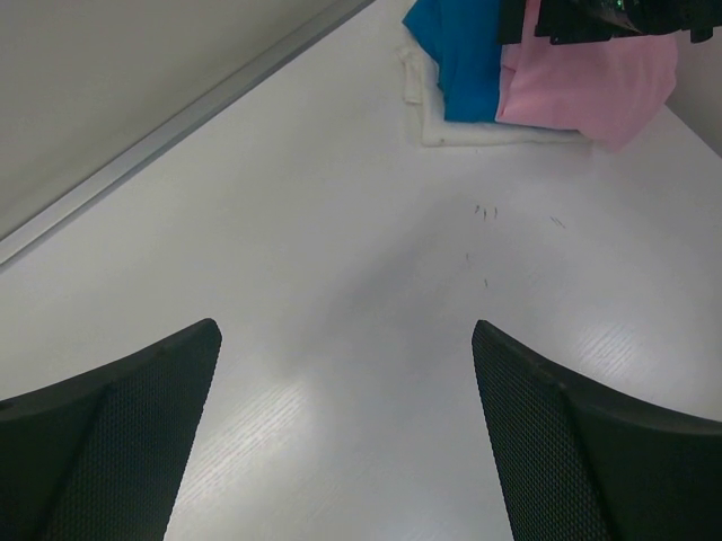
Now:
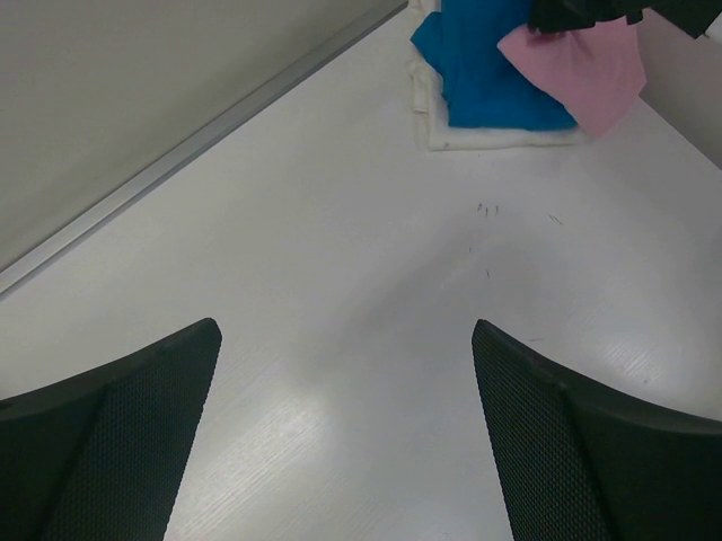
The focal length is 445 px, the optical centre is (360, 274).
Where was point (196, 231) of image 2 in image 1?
[164, 234]
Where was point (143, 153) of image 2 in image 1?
[102, 146]
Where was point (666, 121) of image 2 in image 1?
[675, 117]
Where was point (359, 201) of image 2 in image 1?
[345, 201]
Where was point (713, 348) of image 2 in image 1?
[718, 363]
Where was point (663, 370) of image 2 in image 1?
[667, 386]
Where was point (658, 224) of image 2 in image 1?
[664, 230]
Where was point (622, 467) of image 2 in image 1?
on the gripper
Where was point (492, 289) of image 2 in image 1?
[489, 299]
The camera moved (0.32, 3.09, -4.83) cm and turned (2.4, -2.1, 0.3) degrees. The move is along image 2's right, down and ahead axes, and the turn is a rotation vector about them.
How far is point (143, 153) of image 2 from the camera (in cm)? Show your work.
In image 1: (102, 146)
Lens distortion: small
Without the rotation = (102, 146) rotated by (-2.4, 2.1, -0.3) degrees = (125, 170)
Shift in x = 125 - 143 = -18 px
Pixels from centre = 125 - 360 = -235 px
Depth = (focal length · move right - pixels from centre · move ahead) / shift = (445 · 0.32 - (-235) · (-4.83)) / (-18) = (142.4 - 1135.05) / (-18) = -992.65 / (-18) = 55.1 cm
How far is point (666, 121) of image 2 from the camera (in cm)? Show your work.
In image 1: (675, 117)
Lens distortion: small
Without the rotation = (675, 117) rotated by (-2.4, 2.1, -0.3) degrees = (695, 132)
Shift in x = 695 - 666 = 29 px
Pixels from centre = 695 - 360 = 335 px
Depth = (focal length · move right - pixels from centre · move ahead) / shift = (445 · 0.32 - 335 · (-4.83)) / 29 = (142.4 - (-1618.05)) / 29 = 1760.45 / 29 = 60.7 cm
